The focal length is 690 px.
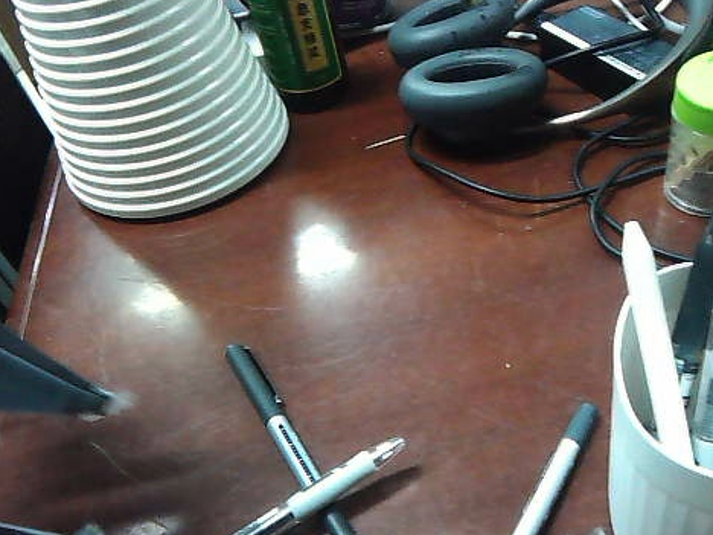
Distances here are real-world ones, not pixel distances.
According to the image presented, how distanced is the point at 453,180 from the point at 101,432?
261 millimetres

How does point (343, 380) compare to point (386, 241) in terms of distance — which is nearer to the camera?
point (343, 380)

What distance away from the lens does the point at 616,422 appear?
0.225 meters

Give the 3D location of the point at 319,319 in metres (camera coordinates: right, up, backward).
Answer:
(-0.021, -0.030, -0.399)

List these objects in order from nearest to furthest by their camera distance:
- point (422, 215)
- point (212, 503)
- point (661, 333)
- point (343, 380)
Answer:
point (661, 333) < point (212, 503) < point (343, 380) < point (422, 215)

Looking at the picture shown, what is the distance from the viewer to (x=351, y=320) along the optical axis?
39.3 centimetres

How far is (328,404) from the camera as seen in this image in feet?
1.168

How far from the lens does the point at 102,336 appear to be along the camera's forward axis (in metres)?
0.423

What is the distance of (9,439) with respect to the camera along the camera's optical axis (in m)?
0.382

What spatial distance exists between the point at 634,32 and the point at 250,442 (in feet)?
1.233

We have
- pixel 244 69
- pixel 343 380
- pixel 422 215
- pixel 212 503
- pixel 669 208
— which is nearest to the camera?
pixel 212 503

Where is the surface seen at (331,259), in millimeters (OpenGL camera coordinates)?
(-16, 5, -432)

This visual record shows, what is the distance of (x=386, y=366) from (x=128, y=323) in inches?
6.49

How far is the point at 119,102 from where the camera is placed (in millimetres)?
448

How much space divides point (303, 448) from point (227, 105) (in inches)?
9.75

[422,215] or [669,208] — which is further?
[422,215]

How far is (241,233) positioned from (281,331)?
0.314 feet

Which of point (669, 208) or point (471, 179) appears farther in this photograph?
point (471, 179)

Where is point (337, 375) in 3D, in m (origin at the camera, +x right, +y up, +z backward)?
(-0.010, -0.057, -0.368)

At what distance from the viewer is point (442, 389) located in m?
0.347

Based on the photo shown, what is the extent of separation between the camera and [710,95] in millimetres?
345

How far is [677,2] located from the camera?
0.483 meters

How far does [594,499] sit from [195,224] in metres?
0.312
